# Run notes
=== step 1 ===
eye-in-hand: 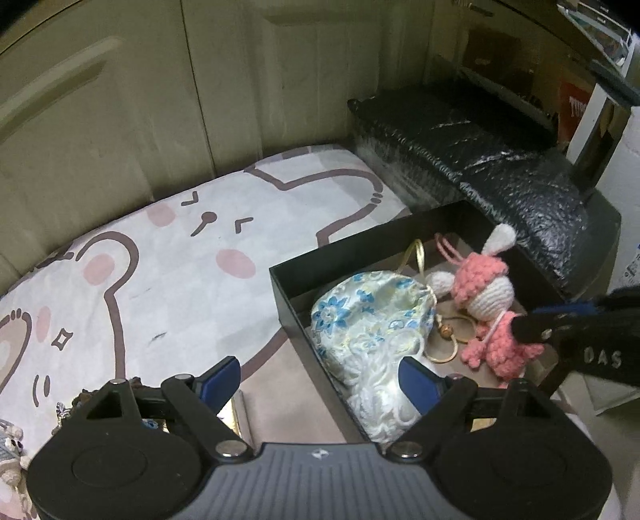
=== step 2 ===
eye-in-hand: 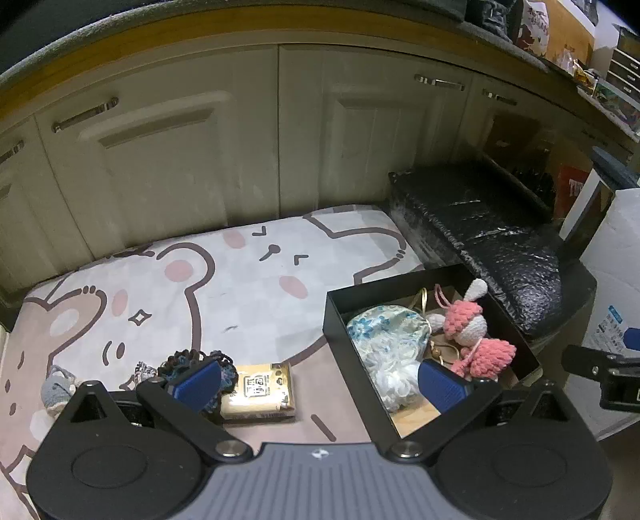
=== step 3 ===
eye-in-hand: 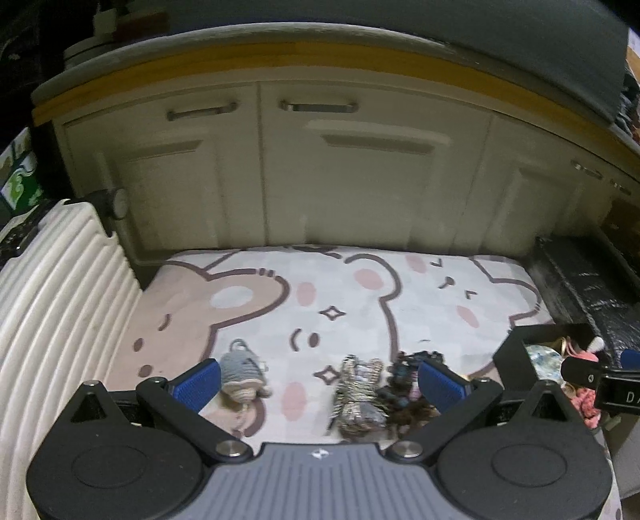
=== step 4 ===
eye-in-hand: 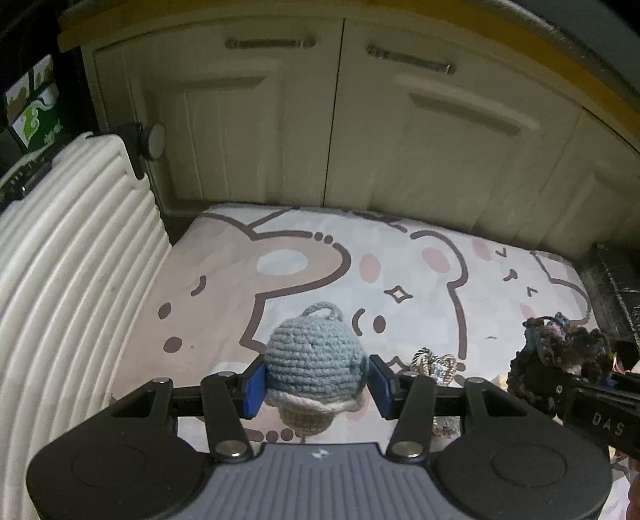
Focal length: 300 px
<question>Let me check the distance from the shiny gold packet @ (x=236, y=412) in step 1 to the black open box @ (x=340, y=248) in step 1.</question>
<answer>About 5.5 inches.</answer>
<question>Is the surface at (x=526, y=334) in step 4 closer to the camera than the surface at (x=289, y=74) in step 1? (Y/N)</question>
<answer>Y.</answer>
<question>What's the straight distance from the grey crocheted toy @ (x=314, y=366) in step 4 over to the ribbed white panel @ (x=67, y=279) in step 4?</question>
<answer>About 9.6 inches.</answer>
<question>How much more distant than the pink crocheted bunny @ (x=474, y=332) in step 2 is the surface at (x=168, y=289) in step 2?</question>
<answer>About 2.9 inches.</answer>
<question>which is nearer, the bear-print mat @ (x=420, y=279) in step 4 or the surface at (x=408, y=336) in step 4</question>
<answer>The surface at (x=408, y=336) in step 4.</answer>
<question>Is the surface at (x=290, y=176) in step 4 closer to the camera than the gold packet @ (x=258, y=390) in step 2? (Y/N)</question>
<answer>N.</answer>
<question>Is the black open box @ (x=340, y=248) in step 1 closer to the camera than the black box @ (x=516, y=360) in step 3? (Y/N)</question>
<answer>Y.</answer>
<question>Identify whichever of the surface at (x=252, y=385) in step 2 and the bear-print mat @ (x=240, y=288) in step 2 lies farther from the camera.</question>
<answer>The bear-print mat @ (x=240, y=288) in step 2.</answer>
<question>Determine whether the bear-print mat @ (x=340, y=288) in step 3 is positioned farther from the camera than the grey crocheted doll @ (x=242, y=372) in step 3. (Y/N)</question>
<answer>Y.</answer>
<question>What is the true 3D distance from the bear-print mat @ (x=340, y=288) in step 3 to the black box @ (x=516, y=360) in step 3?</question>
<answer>About 11.1 inches.</answer>
